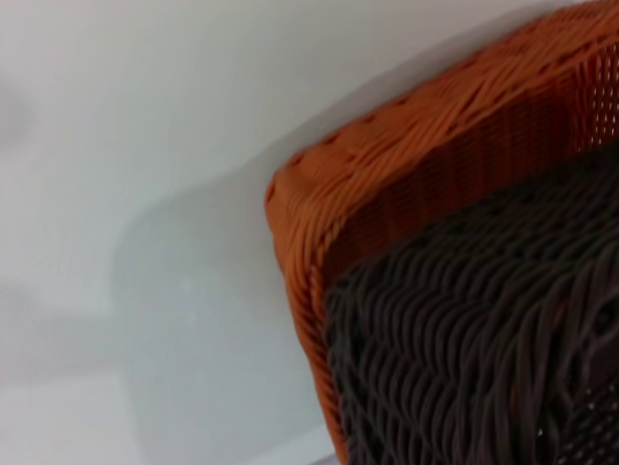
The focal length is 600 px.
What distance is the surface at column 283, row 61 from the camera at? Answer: about 30.5 cm
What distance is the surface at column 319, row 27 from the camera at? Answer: about 30.4 cm
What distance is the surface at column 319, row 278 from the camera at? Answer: about 25.9 cm
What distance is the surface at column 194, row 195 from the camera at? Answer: about 32.0 cm
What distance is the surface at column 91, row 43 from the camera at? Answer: about 26.1 cm
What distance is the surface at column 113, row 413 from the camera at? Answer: about 36.6 cm
